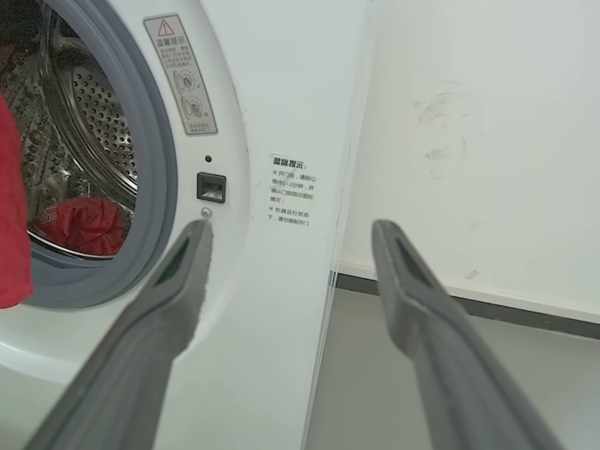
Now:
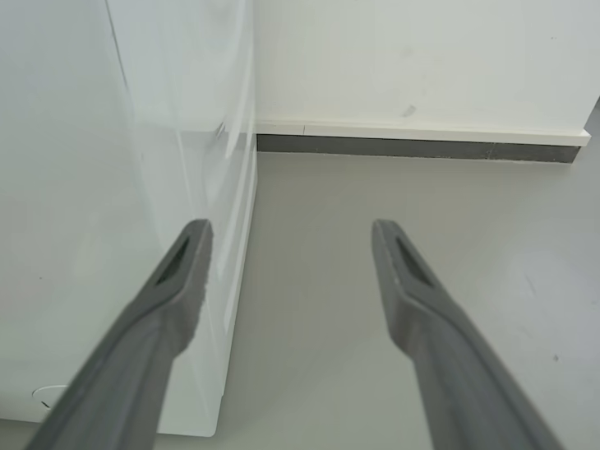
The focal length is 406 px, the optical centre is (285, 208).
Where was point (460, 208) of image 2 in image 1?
[517, 373]
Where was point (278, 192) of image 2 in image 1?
[348, 328]
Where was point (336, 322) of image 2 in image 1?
out of view
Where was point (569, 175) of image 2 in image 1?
out of view
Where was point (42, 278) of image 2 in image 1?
[217, 384]
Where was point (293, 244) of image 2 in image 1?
[359, 381]
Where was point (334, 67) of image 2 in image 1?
[409, 229]
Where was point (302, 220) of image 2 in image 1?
[368, 359]
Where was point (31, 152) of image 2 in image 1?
[257, 310]
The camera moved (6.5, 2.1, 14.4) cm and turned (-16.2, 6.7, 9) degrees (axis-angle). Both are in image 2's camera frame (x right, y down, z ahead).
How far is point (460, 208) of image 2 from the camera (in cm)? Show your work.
In image 1: (517, 373)
Lens distortion: small
Without the rotation = (517, 373) rotated by (16.2, -6.7, -9) degrees = (458, 215)
Parallax in y = 215 − 208 = 7 px, too small to triangulate
Depth ≈ 76.0 cm
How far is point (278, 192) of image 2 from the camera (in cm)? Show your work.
In image 1: (348, 328)
Lens distortion: small
Without the rotation = (348, 328) rotated by (16.2, -6.7, -9) degrees = (307, 202)
Parallax in x = 307 − 278 = 29 px
Pixels from centre = 307 − 285 = 22 px
Depth = (focal length × move right − pixels from centre × move ahead) / parallax = (406 × 6.5 − 22 × 14.4) / 29 = (2639 − 316.8) / 29 = 2322.2 / 29 = 80.1 cm
